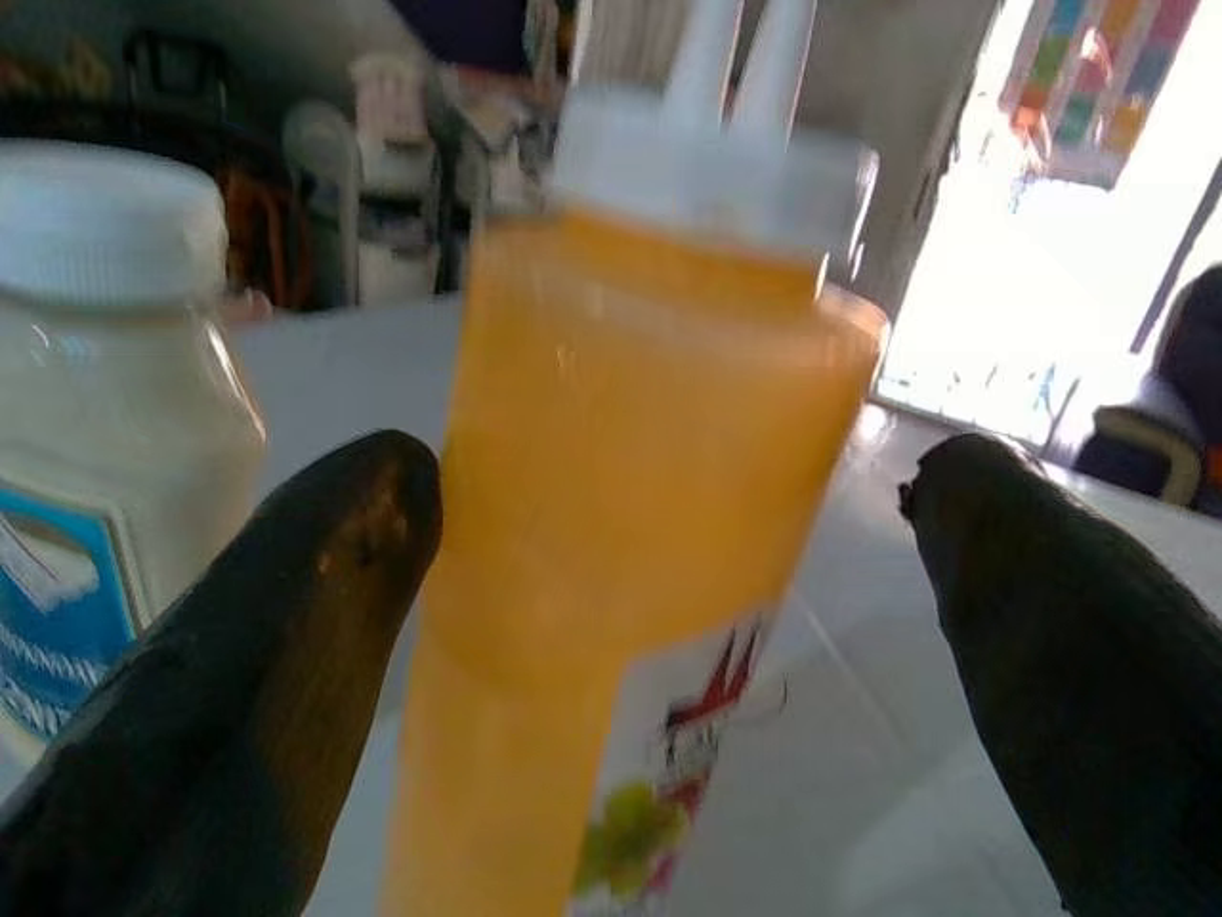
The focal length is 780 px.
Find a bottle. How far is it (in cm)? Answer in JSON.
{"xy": [663, 377], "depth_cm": 8.2}
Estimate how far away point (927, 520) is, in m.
0.096
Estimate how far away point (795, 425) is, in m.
0.088
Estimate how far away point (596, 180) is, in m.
0.089
